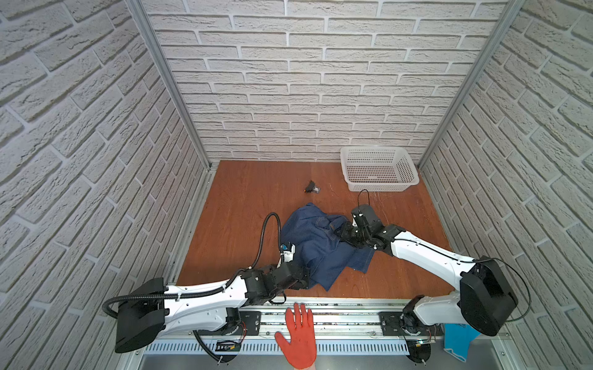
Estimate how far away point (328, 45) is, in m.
0.821
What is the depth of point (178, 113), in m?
0.993
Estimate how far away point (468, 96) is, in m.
0.938
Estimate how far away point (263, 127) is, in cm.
110.3
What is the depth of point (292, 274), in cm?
60.5
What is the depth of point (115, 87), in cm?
64.3
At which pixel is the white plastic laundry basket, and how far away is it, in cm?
(388, 169), 123.3 cm
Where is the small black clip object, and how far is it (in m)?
(311, 187), 1.119 m
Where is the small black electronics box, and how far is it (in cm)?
(222, 345), 73.7 cm
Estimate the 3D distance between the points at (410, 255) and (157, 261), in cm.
88.2
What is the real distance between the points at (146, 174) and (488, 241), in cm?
125.2
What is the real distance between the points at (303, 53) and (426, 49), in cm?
45.8
